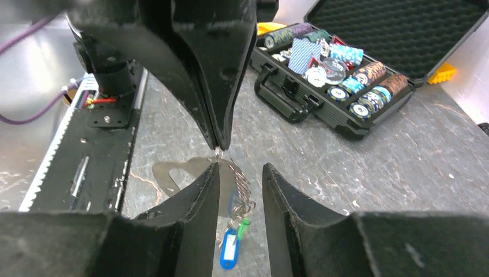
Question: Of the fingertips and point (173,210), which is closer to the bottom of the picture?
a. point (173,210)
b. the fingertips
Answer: a

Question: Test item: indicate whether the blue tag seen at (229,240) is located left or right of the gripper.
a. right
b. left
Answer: b

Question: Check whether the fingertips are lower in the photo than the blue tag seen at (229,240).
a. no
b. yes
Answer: a

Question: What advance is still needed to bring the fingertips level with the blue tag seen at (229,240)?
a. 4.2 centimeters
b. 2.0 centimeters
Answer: b

